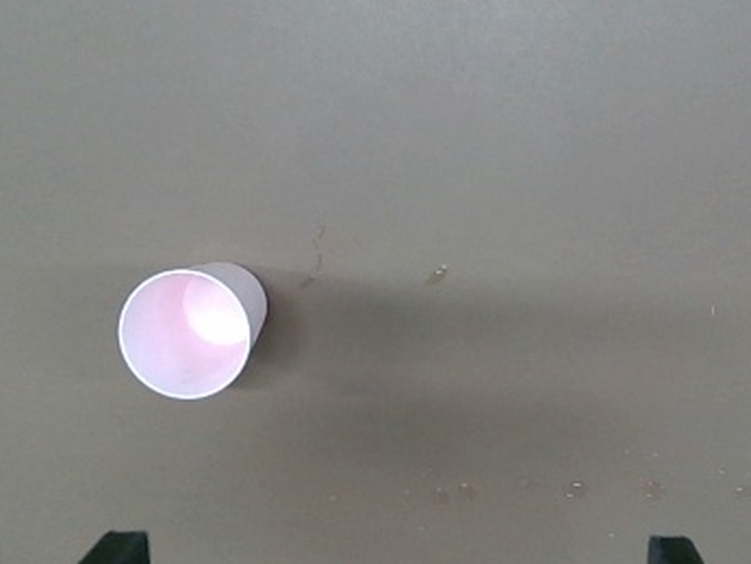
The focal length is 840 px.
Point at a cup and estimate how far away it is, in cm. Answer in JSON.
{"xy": [192, 324], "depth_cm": 55.7}
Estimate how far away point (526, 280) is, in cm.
56.0
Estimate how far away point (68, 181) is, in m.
0.555
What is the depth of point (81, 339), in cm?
57.2
